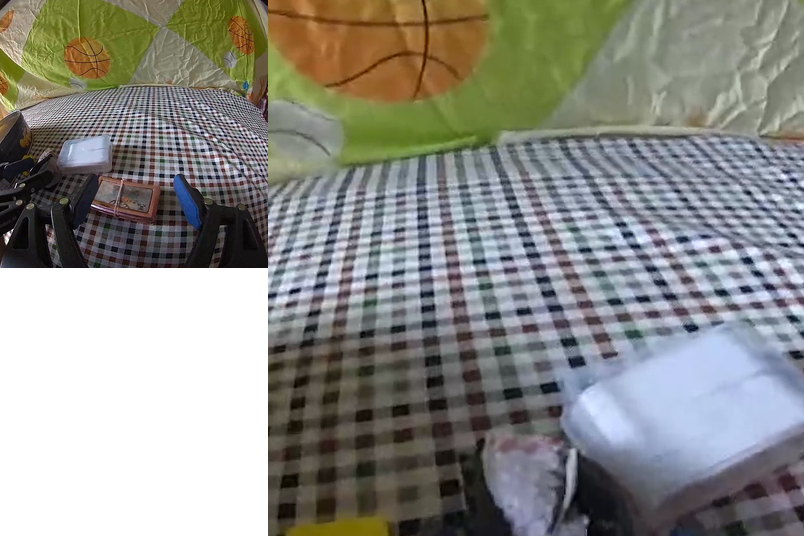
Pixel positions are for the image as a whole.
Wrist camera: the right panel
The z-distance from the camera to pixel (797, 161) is 41.9 centimeters.
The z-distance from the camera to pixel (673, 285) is 25.1 centimeters.
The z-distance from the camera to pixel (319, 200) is 34.2 centimeters.
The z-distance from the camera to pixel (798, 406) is 15.1 centimeters.
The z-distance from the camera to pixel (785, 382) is 16.0 centimeters.
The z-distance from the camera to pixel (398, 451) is 16.4 centimeters.
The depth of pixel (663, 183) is 36.1 centimeters.
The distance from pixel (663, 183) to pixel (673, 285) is 13.1 centimeters.
